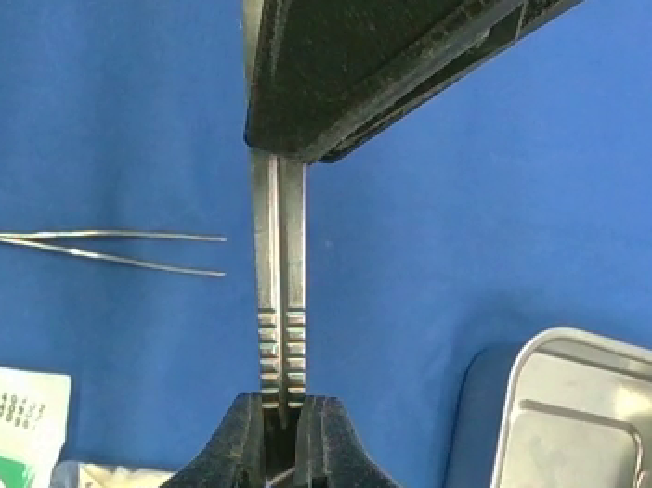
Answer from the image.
Prompt: I'm checking: the surface at [615, 75] further than 20 centimeters from the camera? Yes or no?
Response: Yes

Prompt: camera distance: the surface at [365, 462] less than the surface at [322, 58]? Yes or no?
Response: Yes

Prompt: What's the depth to the surface at [541, 45] in cm? Digits only.
Response: 37.9

Prompt: Length of the straight line joining the surface at [461, 4] and the surface at [184, 435] in cm? Digits only.
Response: 21.3

Prompt: Depth to the surface at [30, 34], please. Measure in cm. Digits only.
Response: 28.2

